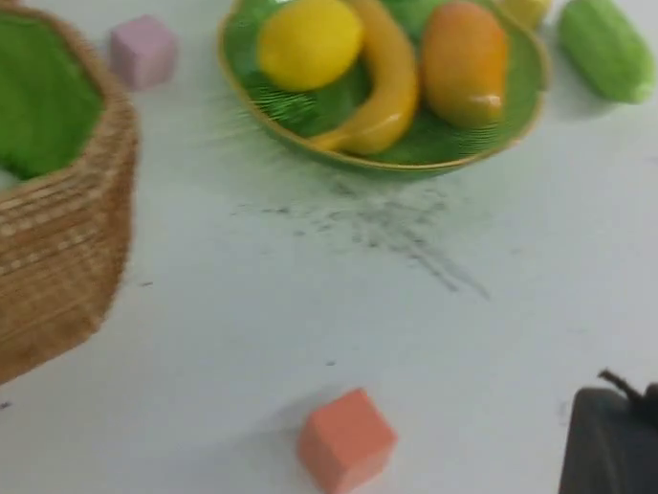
Point x=413, y=479 — depth? I need it in inches.
Approx. 18.0 inches
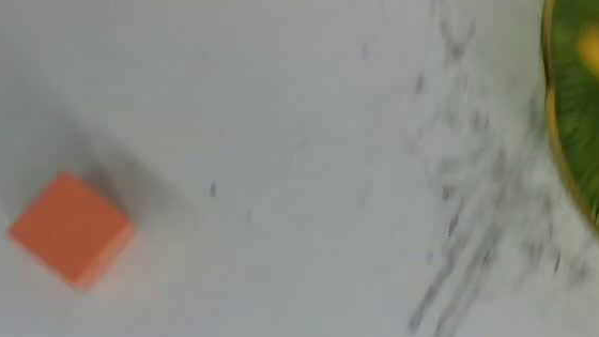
Point x=164, y=175 — depth? I need it in inches.
Approx. 16.2 inches
